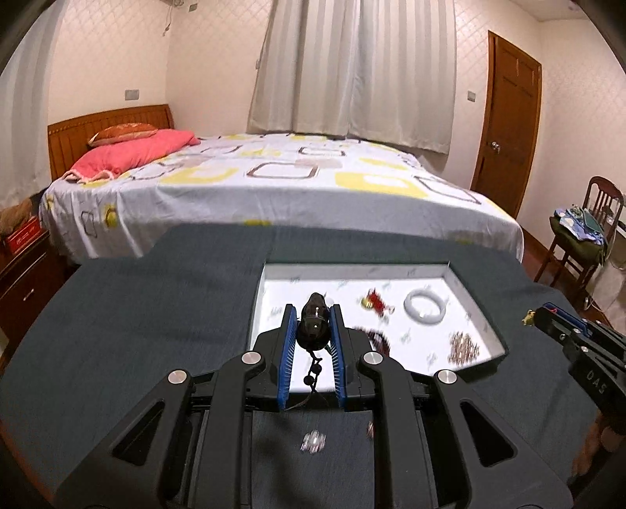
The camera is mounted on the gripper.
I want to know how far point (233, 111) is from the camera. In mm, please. Somewhere near 1687 mm.
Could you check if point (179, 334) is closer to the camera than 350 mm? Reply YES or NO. YES.
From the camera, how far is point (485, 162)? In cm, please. Depth: 172.7 cm.
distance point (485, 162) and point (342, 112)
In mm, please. 1416 mm or so.
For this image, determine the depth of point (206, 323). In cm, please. That's 28.8 cm.
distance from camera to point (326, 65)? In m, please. It's roughly 1.412 m from the lens.
